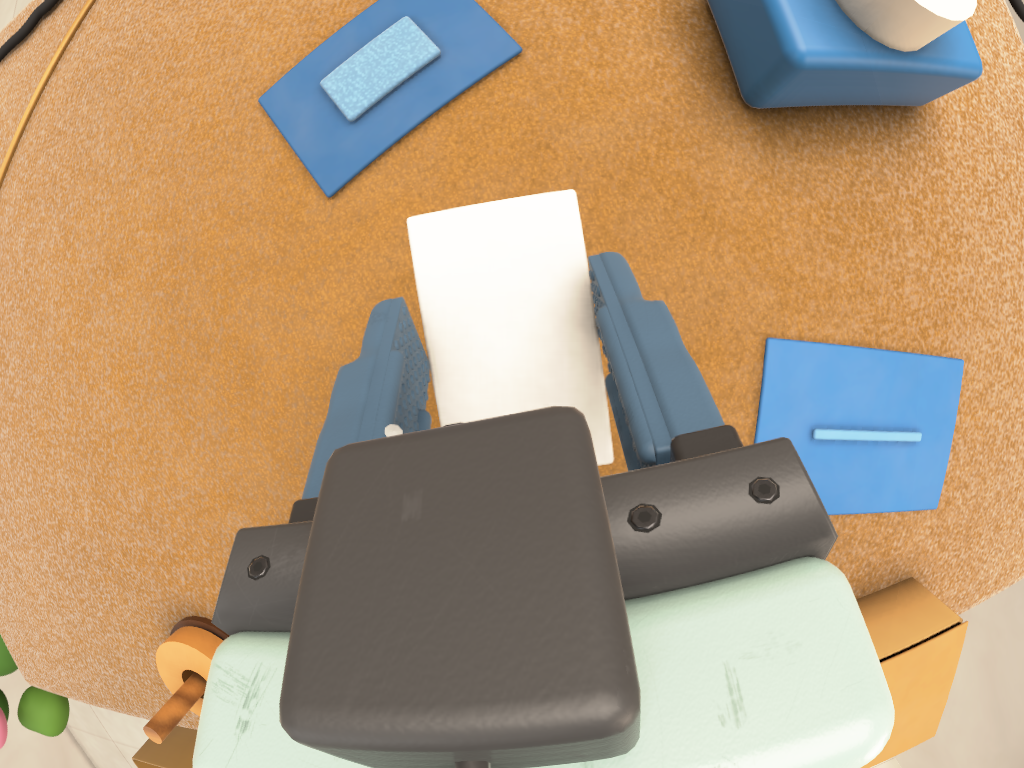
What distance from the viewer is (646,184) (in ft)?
1.031

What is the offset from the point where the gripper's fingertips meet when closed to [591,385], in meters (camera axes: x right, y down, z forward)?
(0.028, 0.022, 0.006)

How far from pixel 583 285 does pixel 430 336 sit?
0.167ft

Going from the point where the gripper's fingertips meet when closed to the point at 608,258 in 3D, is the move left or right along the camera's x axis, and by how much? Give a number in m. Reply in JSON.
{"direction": "right", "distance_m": 0.029}

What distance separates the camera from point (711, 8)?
0.919 ft

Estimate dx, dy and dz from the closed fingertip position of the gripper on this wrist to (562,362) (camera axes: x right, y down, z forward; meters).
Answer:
(0.018, 0.015, 0.005)

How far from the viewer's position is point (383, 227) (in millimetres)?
330

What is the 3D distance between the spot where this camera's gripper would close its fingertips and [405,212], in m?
0.206

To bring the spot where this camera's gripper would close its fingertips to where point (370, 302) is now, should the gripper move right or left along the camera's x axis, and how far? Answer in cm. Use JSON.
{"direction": "left", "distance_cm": 9.3}

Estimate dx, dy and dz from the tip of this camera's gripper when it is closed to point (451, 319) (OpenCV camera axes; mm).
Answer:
(-17, 1, 5)

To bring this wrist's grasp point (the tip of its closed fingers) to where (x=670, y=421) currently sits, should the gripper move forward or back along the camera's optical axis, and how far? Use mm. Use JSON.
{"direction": "back", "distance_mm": 65}

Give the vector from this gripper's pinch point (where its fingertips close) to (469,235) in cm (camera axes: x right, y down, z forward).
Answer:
(-1.1, -2.5, 0.1)

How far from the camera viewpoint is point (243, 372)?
1.155ft

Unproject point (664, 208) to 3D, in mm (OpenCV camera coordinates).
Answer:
(100, -115, 316)

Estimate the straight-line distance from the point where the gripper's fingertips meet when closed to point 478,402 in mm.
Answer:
30

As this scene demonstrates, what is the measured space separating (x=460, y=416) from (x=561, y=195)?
78 millimetres

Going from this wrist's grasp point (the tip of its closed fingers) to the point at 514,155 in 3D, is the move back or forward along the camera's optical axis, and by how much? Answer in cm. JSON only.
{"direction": "forward", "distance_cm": 16.1}

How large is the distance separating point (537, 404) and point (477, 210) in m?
0.065

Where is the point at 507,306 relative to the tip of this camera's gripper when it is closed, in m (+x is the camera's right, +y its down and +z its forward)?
(0.001, -0.003, 0.004)

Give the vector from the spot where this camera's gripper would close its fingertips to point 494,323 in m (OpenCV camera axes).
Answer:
(-0.003, 0.003, 0.005)
